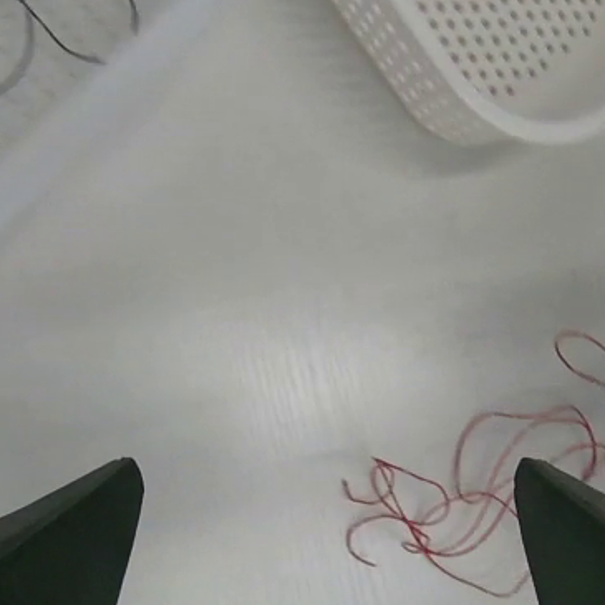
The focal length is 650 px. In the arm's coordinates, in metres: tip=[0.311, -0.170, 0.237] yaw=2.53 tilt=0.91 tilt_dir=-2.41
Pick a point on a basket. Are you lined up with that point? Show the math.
Basket: pixel (488, 65)
Where the gripper would land if lowered vertically: (217, 426)
Error right in the picture ≈ 0.169 m
Error up in the picture ≈ 0.228 m
Picture right, in the arm's axes = (cos(yaw), sin(yaw)) = (cos(2.53), sin(2.53)) = (-0.819, 0.574)
Picture up, in the arm's axes = (-sin(yaw), cos(yaw)) = (-0.574, -0.819)
Move = error right × picture right + error up × picture up = 0.169 × (-0.819, 0.574) + 0.228 × (-0.574, -0.819) = (-0.269, -0.090) m
Goal = tip + move = (0.311, -0.170) + (-0.269, -0.090) = (0.042, -0.260) m
Length of the move = √((-0.269)² + (-0.090)²) = 0.284 m
Lined up (within 0.02 m)? 0.284 ≥ 0.02, so no
